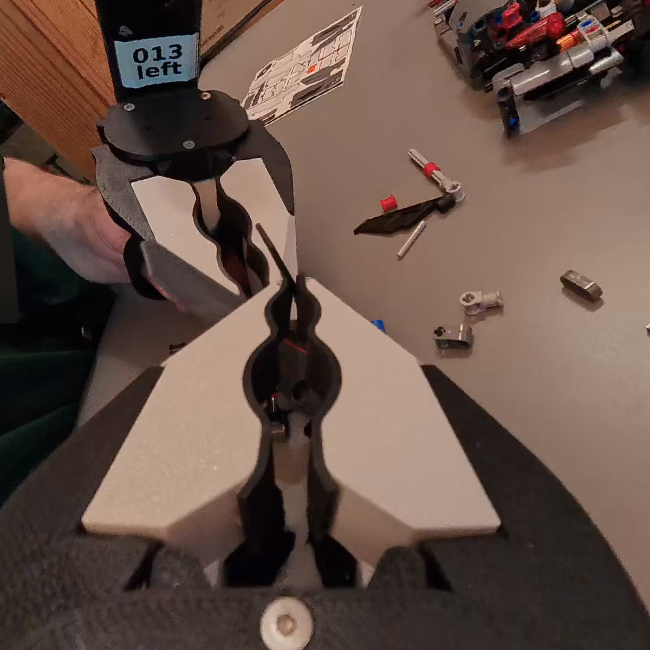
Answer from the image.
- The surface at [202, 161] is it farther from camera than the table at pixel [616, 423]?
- yes
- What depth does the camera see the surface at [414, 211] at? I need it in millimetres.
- 246 millimetres
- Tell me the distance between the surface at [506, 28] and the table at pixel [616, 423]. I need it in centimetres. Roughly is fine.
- 22 centimetres
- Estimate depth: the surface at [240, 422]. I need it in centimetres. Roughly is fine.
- 8 centimetres
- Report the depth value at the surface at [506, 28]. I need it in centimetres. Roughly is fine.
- 25 centimetres
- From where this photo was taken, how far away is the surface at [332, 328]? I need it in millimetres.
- 107 millimetres
